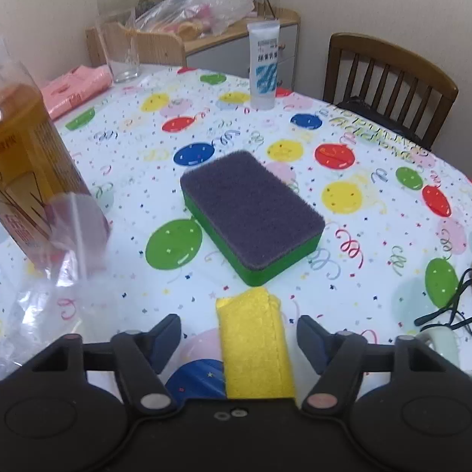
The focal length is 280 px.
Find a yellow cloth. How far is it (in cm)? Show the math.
Position in the image: (251, 330)
Edges: (221, 348), (285, 341)
Size in the image = sqrt((285 - 221)^2 + (348 - 341)^2) = 64 px
True size ≈ 3.8 cm
Distance = focal length * true size / size in the image = 280 * 3.8 / 64 = 16.6 cm
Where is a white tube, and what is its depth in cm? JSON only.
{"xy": [264, 34], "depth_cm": 25.1}
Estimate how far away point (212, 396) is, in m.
0.16
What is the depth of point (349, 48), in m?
0.69
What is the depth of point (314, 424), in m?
0.05
